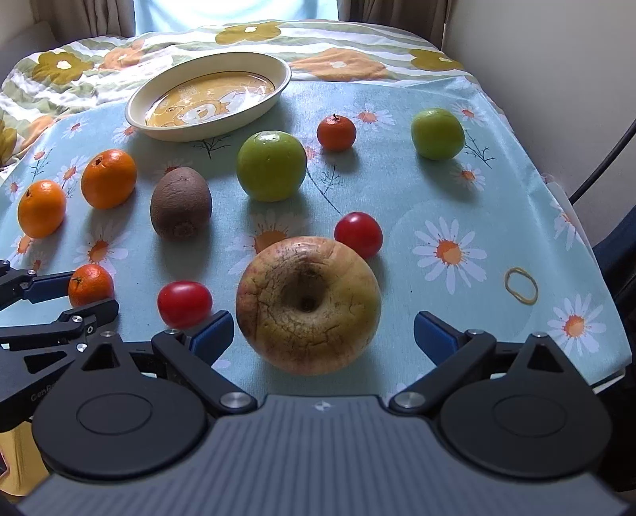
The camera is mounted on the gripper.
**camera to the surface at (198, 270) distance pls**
19.7 cm

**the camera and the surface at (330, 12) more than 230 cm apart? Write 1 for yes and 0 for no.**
0

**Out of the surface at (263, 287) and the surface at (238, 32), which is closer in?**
the surface at (263, 287)

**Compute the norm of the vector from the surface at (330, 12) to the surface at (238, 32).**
63.2 cm

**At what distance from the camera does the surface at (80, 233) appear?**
20.8 cm

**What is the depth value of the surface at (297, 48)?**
82.7 cm

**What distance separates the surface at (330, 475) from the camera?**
3.7 cm

